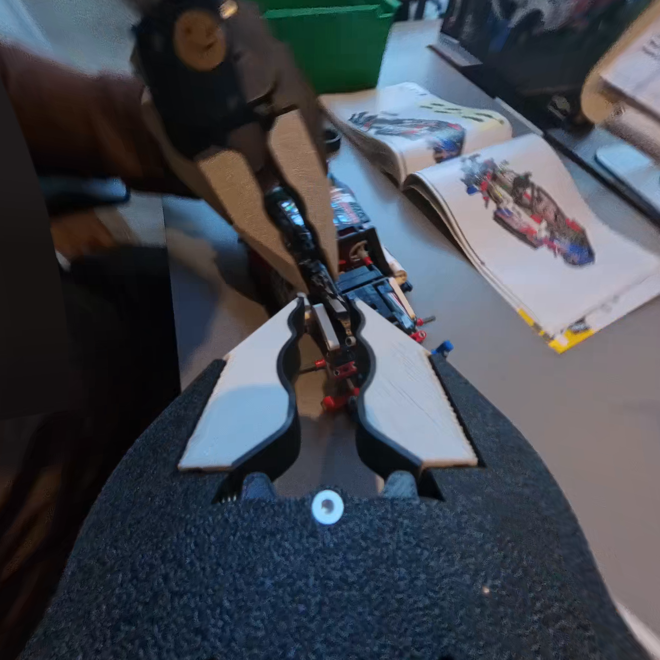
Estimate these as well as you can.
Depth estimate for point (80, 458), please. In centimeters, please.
23.1 cm

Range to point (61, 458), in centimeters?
21.7 cm

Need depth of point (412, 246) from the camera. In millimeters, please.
319 mm

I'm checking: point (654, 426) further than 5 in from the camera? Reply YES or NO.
YES

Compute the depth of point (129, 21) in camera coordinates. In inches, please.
101.9 in

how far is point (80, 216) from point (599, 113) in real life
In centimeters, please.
124.6 cm

